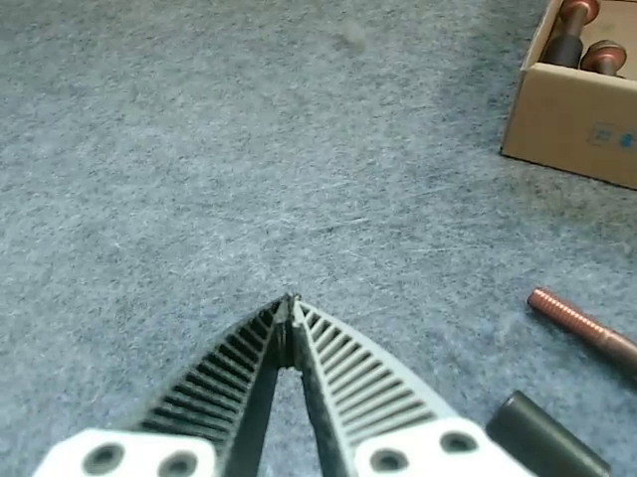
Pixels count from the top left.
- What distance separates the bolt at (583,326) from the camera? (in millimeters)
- 166 mm.
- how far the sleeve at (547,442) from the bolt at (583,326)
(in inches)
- 1.9 in.
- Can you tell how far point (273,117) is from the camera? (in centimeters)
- 26.5 cm.
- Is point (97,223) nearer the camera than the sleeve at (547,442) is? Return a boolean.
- False
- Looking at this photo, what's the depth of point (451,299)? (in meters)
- 0.187 m.
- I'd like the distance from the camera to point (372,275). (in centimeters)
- 19.9 cm.
